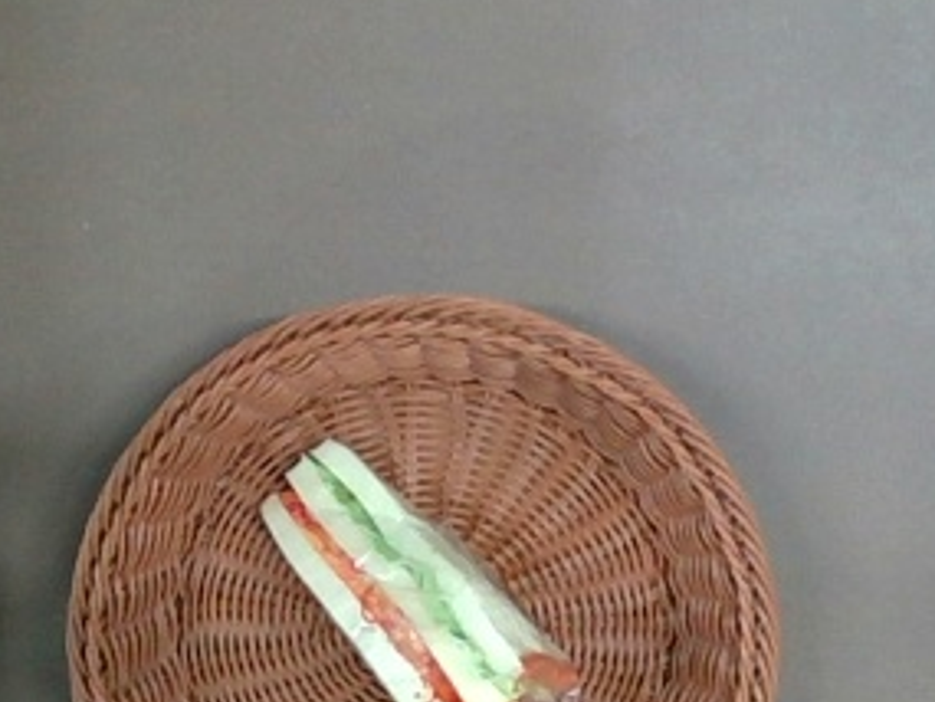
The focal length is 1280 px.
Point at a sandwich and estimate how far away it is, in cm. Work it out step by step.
Position in the image: (411, 601)
Edge pixels: (356, 648), (459, 552)
Span in the image = √((459 − 356)² + (648 − 552)²) = 141 px
True span ≈ 5.3 cm
Depth = focal length × true span ÷ span in the image = 1280 × 5.3 ÷ 141 = 48.1 cm
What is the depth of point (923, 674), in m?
0.58
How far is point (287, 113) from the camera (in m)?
0.55
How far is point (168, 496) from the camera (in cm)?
53.3
